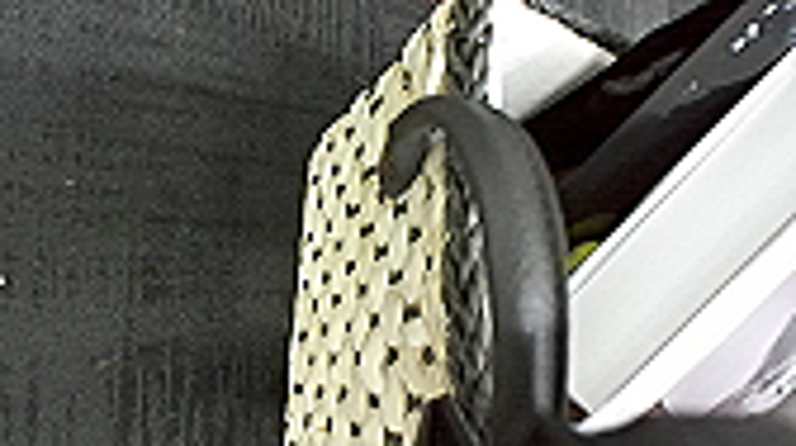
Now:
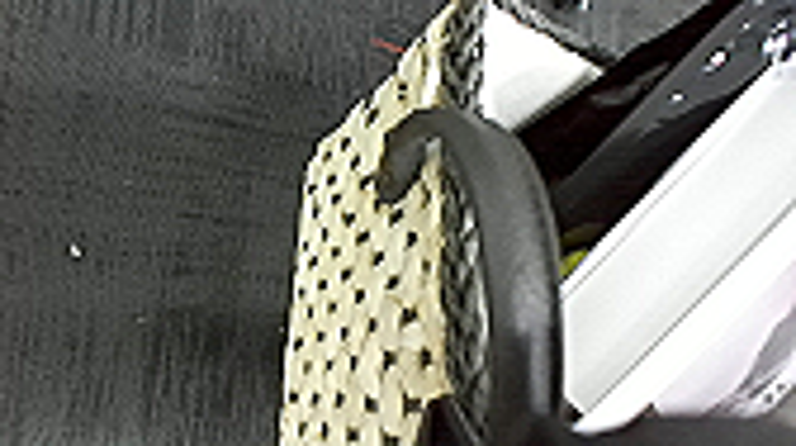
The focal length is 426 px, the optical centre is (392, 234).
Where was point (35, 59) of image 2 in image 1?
out of view
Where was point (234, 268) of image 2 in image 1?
[223, 284]
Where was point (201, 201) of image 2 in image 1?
[173, 199]
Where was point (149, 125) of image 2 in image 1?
[92, 99]
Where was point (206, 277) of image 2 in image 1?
[186, 299]
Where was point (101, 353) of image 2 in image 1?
[50, 413]
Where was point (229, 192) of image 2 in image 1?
[211, 184]
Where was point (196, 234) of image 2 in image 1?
[171, 243]
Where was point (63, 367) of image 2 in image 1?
[2, 437]
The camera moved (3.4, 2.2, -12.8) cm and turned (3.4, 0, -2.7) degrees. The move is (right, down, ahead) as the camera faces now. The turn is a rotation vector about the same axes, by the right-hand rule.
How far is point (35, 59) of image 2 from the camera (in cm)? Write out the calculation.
Match in image 1: out of view, so can't triangulate
Depth by eye ~ 43.5 cm
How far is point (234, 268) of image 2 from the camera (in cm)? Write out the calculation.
Match in image 1: (223, 284)
Lens distortion: small
Corrected for the turn = (223, 284) rotated by (-3.4, 0, 2.7) degrees = (219, 302)
Shift in y = 302 - 268 = 34 px
Pixels from centre = 302 - 234 = 68 px
Depth = (focal length * move down - pixels from centre * move ahead) / shift = (426 * 2.2 - 68 * (-12.8)) / 34 = (937.2 - (-870.4)) / 34 = 1807.6 / 34 = 53.2 cm
